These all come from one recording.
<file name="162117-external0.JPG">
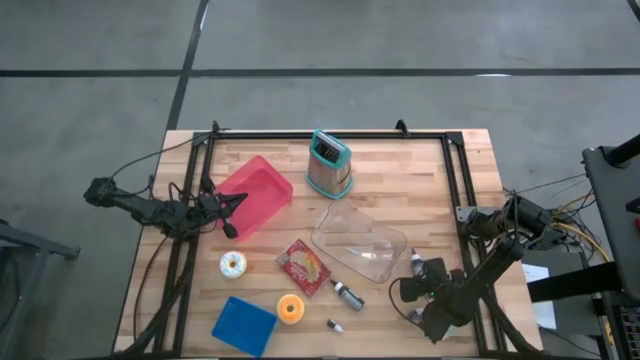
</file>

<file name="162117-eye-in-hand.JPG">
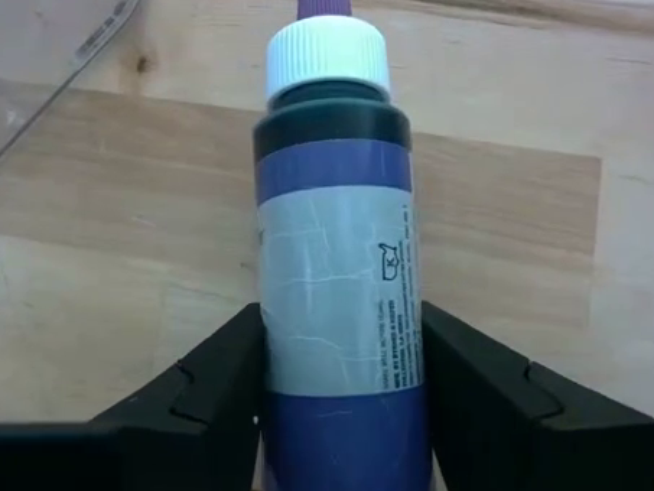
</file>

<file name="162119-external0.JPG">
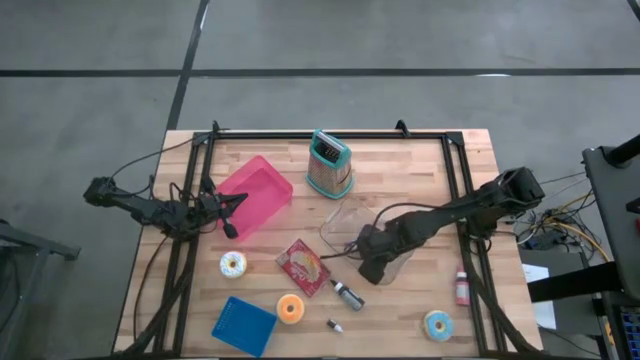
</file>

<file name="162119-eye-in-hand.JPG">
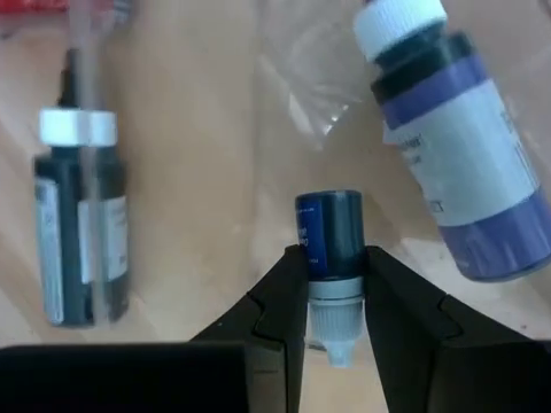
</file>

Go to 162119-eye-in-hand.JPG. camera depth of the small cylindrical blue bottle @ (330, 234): 98 millimeters.
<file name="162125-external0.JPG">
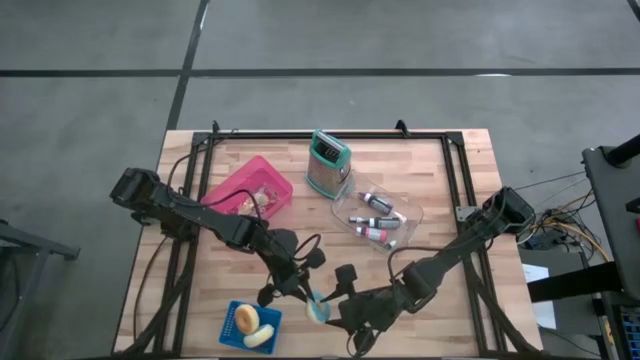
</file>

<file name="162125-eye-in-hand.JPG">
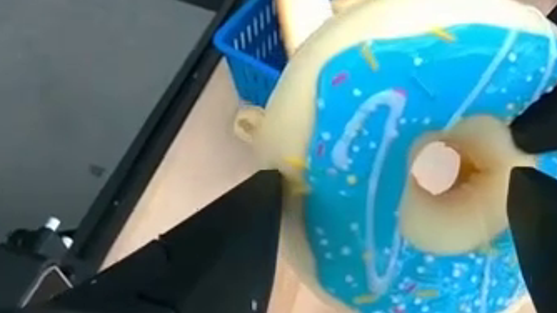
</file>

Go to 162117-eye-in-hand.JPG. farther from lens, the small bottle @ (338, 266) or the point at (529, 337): The point at (529, 337).
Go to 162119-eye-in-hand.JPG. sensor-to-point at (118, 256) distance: 180 millimeters.
